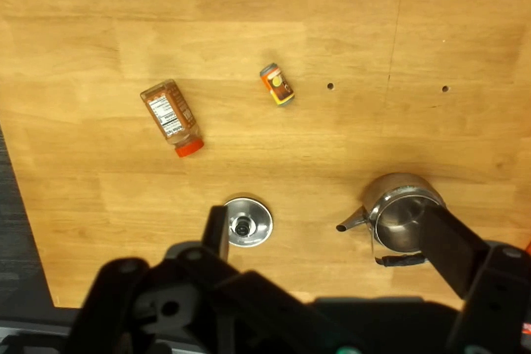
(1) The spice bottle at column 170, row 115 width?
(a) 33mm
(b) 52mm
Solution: (b) 52mm
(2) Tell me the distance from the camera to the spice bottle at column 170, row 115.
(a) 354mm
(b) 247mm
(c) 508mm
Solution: (c) 508mm
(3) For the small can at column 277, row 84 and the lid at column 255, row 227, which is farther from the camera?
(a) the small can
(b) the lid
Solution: (b) the lid
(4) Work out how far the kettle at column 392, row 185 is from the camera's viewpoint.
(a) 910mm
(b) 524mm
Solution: (b) 524mm
